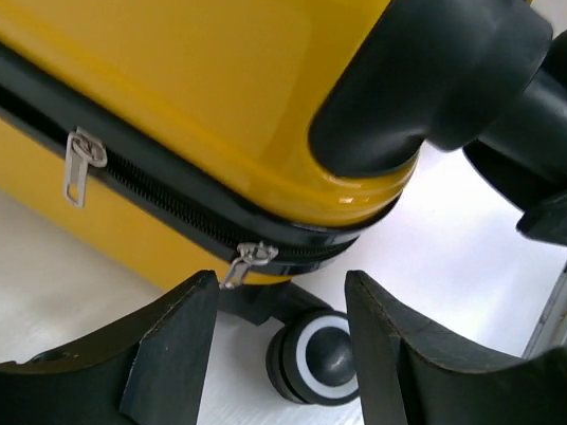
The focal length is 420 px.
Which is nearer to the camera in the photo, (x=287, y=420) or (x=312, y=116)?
(x=312, y=116)

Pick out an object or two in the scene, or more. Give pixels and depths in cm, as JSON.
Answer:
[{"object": "wheel", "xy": [317, 356], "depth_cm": 23.8}]

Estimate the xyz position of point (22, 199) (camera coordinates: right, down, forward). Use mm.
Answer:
(-157, -8, 252)

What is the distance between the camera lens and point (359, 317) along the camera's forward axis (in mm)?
119

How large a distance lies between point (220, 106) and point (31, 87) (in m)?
0.081

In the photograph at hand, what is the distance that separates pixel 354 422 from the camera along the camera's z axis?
0.874 ft

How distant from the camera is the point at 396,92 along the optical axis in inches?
4.55

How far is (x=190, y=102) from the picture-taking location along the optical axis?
138 millimetres

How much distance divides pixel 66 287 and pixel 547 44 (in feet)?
0.838

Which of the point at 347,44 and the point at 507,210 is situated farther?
the point at 507,210

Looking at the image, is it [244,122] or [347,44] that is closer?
[347,44]

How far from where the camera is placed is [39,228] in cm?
25.4

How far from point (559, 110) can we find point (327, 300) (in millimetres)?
213

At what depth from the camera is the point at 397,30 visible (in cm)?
10.5

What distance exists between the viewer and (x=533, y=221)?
134 millimetres

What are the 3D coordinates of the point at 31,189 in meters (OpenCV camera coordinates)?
(-0.143, -0.013, 0.238)

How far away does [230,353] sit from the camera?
0.259 m

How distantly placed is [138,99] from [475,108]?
10.9 centimetres
